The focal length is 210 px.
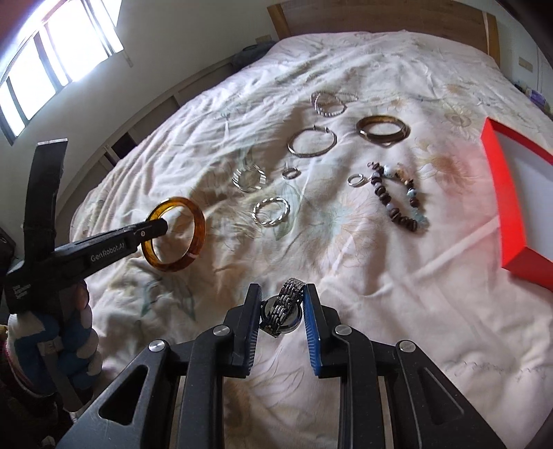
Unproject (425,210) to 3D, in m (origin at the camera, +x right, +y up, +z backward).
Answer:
(0.137, 0.024, -0.170)

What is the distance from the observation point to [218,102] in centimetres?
57.4

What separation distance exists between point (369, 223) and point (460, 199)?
0.365 ft

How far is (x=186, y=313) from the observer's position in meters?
0.174

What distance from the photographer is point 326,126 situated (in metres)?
0.288

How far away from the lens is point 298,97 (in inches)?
13.10

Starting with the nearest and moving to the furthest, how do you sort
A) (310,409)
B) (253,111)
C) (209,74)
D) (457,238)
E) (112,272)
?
(310,409) → (457,238) → (112,272) → (253,111) → (209,74)

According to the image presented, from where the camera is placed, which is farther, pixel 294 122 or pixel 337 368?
pixel 294 122

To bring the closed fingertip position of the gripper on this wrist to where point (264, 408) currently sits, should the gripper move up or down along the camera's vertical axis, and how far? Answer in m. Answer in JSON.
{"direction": "down", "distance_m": 0.075}

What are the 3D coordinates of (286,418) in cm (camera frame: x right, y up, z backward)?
(0.3, -11.6, -9.8)

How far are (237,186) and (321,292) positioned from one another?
0.169 metres

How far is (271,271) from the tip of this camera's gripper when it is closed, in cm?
5.7

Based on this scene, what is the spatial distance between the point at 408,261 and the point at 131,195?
454 millimetres

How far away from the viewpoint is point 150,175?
1.211ft

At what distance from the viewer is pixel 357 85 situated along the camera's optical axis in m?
0.355

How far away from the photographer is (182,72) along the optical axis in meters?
1.138

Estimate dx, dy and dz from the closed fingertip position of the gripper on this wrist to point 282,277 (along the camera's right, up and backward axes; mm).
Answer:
(-1, 1, -51)

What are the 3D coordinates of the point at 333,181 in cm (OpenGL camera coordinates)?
(5.7, 6.0, -22.6)

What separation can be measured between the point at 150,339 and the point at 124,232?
0.339ft

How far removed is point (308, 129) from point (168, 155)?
1.011 ft

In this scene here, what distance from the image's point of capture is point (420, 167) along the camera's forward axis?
7.65 inches

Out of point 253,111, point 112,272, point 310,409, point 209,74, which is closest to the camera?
point 310,409

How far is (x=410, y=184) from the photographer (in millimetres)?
183

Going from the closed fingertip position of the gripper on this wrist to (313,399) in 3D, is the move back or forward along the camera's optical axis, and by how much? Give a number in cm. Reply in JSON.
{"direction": "back", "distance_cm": 2.3}
